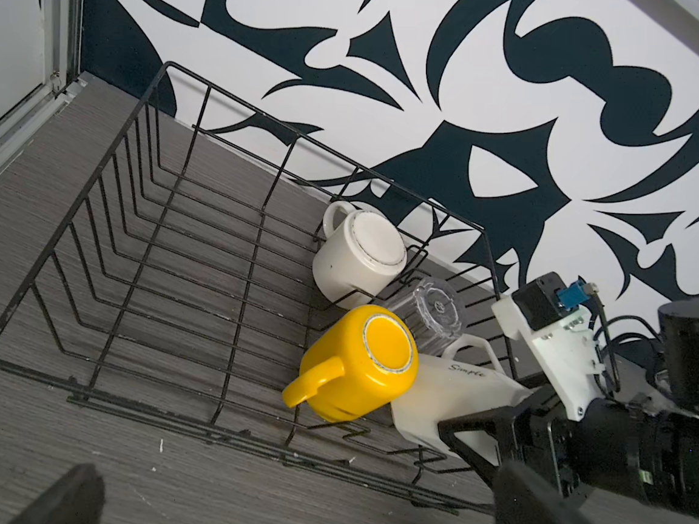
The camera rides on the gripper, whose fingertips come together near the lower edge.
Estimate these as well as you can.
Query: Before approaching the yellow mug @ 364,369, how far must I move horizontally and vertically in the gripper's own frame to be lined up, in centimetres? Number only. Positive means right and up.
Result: (6.0, -13.3)
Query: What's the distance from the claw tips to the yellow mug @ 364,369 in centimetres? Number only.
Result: 24.2
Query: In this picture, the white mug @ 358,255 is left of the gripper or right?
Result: right
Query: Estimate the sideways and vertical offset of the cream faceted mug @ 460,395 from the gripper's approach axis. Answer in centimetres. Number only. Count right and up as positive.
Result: (14.1, -15.8)
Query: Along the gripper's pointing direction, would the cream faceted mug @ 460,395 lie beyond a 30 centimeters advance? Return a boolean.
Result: False
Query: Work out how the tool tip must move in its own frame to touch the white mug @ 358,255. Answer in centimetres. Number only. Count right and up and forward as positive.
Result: (7.2, -10.1, 32.0)
